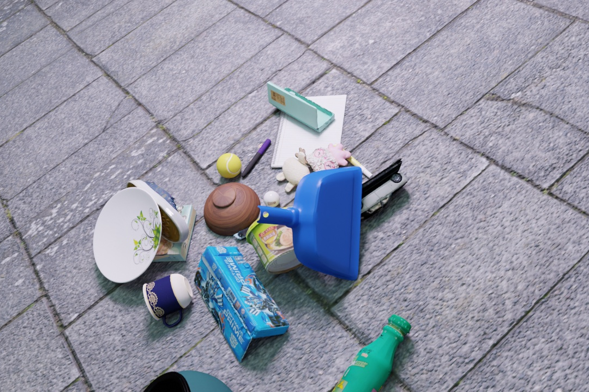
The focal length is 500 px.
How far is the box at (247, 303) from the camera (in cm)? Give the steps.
Endpoints: (207, 246), (264, 337)
True span ≈ 23.5 cm
Span in the image = √((264 - 207)² + (337 - 246)²) = 107 px
Distance from the camera = focal length · true span / span in the image = 500 · 23.5 / 107 = 109.8 cm
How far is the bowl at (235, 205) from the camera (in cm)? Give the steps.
Endpoints: (204, 209), (259, 209)
True span ≈ 13.6 cm
Span in the image = 259 - 204 = 55 px
Distance from the camera = focal length · true span / span in the image = 500 · 13.6 / 55 = 123.6 cm
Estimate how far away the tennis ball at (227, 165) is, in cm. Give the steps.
Endpoints: (229, 152), (229, 178)
True span ≈ 6.7 cm
Span in the image = 178 - 152 = 26 px
Distance from the camera = focal length · true span / span in the image = 500 · 6.7 / 26 = 128.8 cm
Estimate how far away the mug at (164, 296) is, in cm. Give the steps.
Endpoints: (160, 278), (176, 325)
True span ≈ 11.1 cm
Span in the image = √((176 - 160)² + (325 - 278)²) = 50 px
Distance from the camera = focal length · true span / span in the image = 500 · 11.1 / 50 = 111.0 cm
